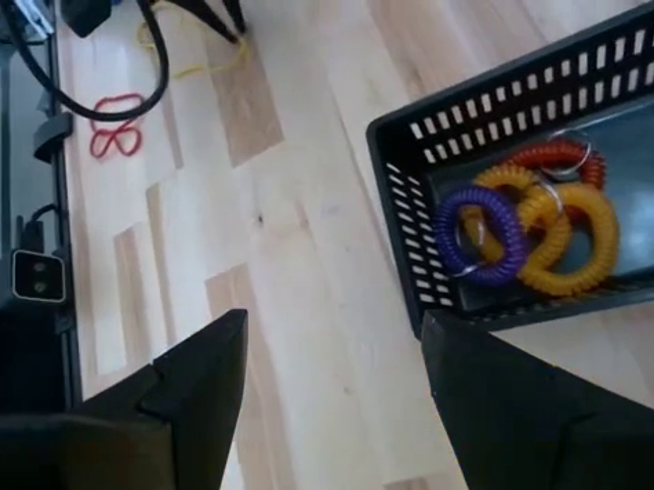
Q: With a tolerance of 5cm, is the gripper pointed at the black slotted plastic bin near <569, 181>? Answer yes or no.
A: No
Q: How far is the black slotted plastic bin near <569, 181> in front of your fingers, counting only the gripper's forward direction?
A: 12.2cm
